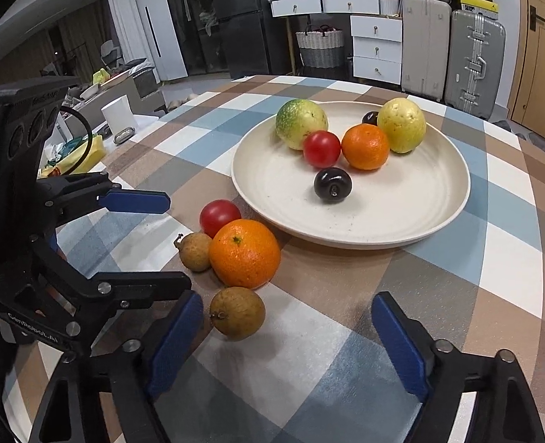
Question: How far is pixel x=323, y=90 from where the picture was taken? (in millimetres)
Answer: 371

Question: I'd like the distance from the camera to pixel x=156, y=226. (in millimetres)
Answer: 208

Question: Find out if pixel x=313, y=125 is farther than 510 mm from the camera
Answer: no

